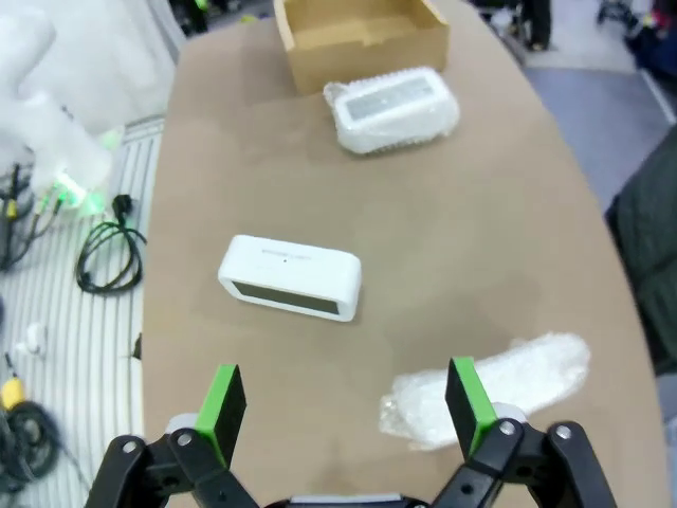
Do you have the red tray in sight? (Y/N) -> N
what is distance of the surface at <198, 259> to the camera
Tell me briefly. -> About 448 millimetres from the camera.
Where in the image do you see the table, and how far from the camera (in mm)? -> <497, 222>, 434 millimetres
